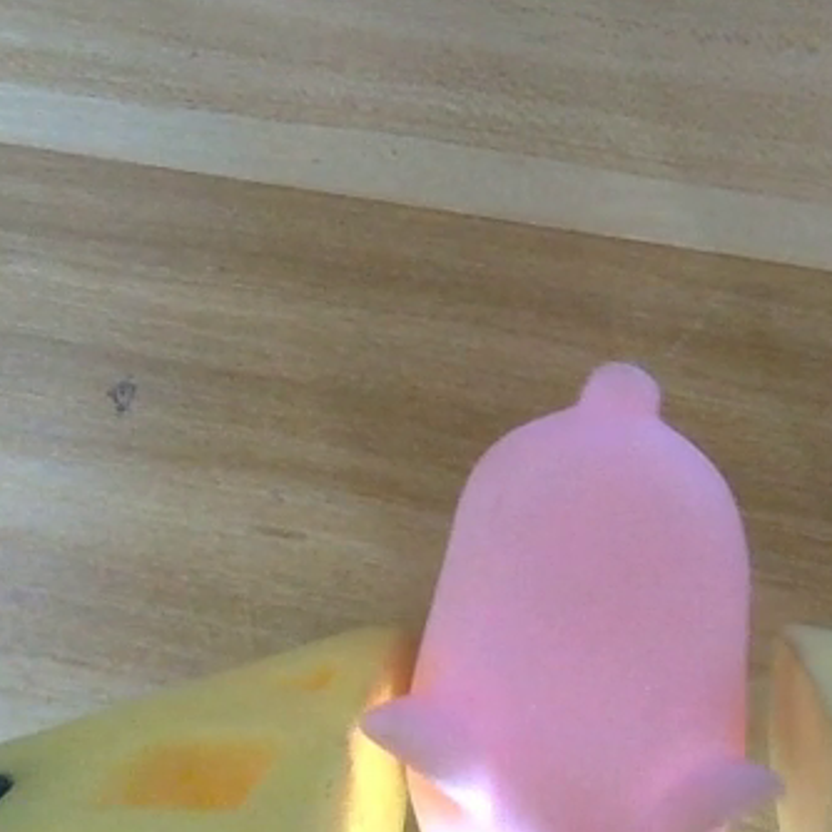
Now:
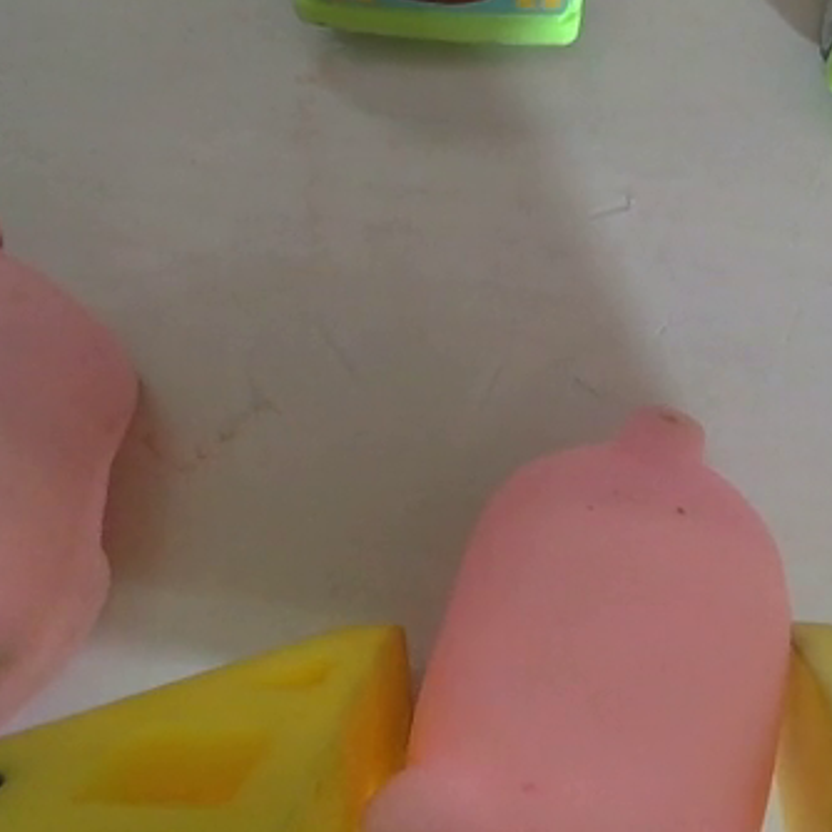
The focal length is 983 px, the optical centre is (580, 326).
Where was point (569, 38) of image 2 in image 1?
out of view
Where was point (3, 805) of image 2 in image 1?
on the gripper
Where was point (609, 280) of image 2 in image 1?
out of view
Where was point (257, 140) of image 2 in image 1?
out of view
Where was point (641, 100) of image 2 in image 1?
out of view
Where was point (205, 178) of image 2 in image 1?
out of view
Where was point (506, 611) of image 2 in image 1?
moved
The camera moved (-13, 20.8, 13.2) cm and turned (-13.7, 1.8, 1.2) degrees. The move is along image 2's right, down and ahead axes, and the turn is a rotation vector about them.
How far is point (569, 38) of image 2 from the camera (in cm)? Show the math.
Same point in image 1: out of view, so can't triangulate
Depth by eye ≈ 10.4 cm
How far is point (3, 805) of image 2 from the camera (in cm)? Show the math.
Same point in image 1: it moves with the camera, so can't triangulate
Depth by eye ≈ 6.0 cm
